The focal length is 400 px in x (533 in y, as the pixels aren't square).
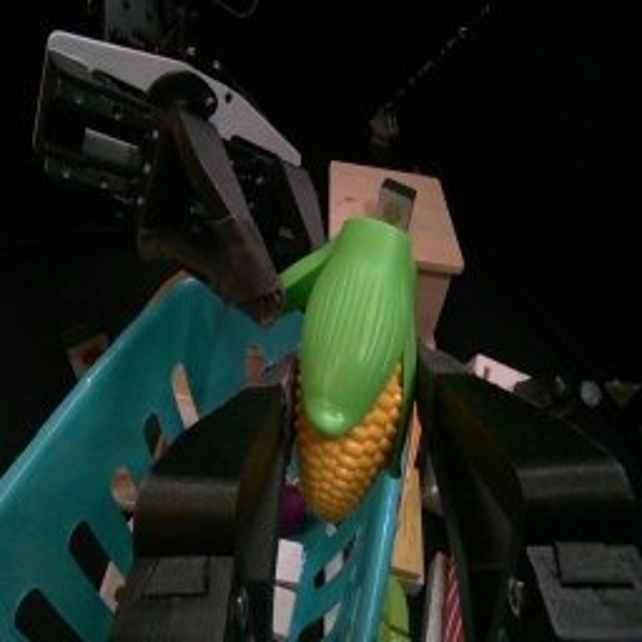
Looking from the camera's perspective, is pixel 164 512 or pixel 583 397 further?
pixel 583 397

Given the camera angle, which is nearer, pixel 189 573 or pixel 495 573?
pixel 189 573

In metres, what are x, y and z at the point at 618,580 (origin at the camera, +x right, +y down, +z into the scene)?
(0.050, 0.033, 0.067)

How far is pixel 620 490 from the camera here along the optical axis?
0.232 feet

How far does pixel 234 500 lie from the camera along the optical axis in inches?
2.89

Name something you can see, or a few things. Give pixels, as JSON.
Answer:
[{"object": "teal basket", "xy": [114, 490]}]

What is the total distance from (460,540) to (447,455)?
0.018 meters

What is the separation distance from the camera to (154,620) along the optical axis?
0.218 feet

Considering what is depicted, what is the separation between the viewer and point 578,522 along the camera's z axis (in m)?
0.070

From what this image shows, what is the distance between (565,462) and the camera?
0.242ft

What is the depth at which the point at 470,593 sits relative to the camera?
0.327 ft

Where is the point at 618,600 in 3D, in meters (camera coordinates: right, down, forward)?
(0.049, 0.035, 0.065)

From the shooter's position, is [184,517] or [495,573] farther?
[495,573]

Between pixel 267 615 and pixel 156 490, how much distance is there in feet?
0.149

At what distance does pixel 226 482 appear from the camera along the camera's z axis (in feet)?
0.250

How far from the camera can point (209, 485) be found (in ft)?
0.249

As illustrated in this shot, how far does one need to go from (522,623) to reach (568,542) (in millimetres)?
15
